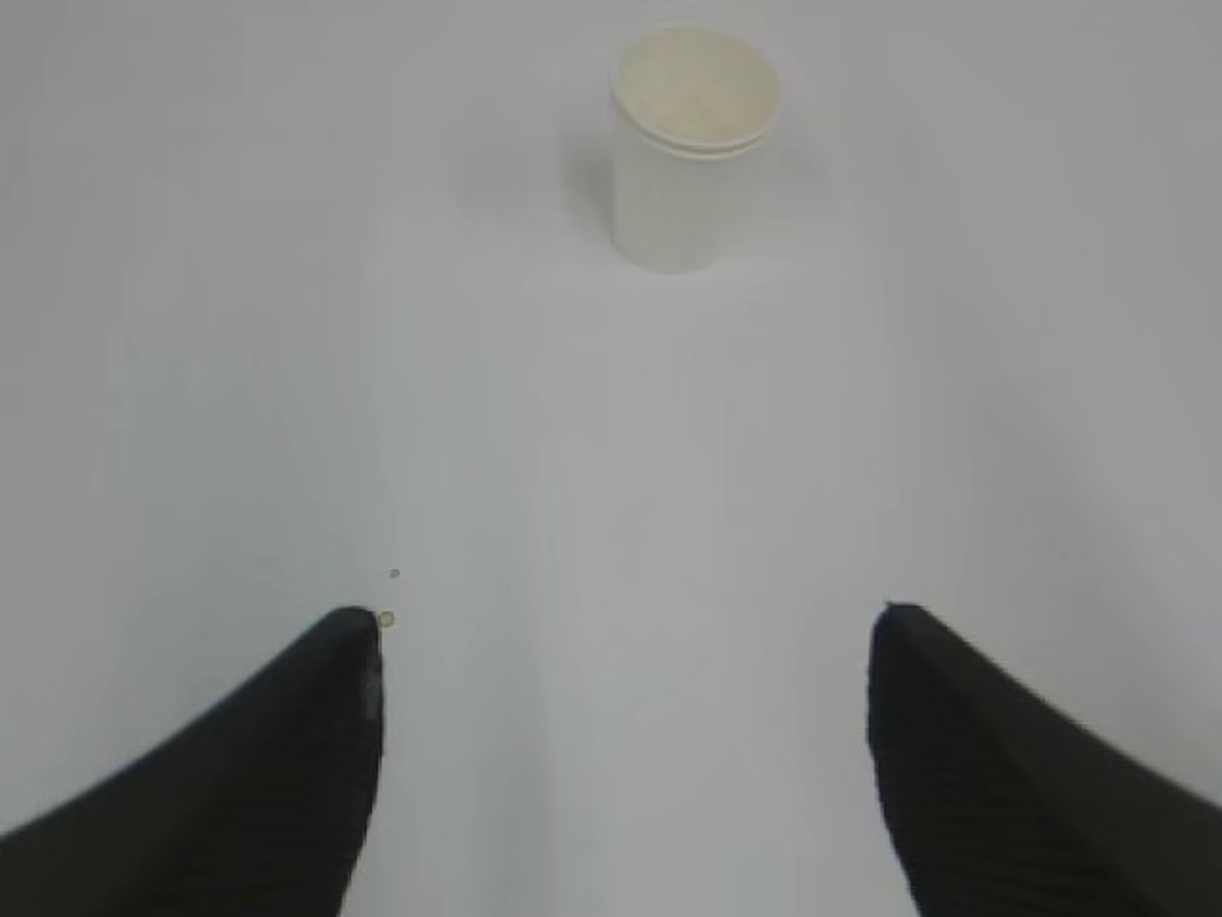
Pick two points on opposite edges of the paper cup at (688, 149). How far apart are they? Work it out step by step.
True size ≈ 5.6 cm
Edges: (615, 149), (751, 149)
Apparent size = 751 - 615 = 136 px
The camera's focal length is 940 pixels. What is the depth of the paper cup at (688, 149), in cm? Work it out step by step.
Depth = focal length × true size / apparent size = 940 × 5.6 / 136 = 38.7 cm
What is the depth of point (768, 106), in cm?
38.5
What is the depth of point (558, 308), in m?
0.426
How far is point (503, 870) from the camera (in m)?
0.304
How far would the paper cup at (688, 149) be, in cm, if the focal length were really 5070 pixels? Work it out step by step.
Depth = focal length × true size / apparent size = 5070 × 5.6 / 136 = 208.8 cm
